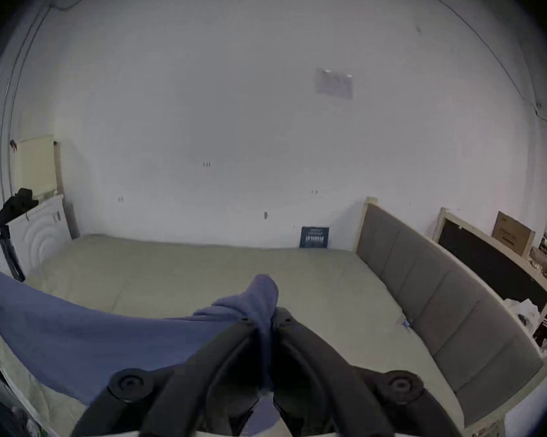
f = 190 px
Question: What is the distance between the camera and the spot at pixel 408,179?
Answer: Roughly 1.062 m

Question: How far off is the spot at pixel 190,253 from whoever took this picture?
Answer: Roughly 0.964 m

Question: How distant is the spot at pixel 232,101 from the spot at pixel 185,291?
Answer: Roughly 0.945 m

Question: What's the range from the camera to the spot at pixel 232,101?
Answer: Roughly 0.857 m

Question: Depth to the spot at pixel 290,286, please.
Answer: Roughly 0.766 m

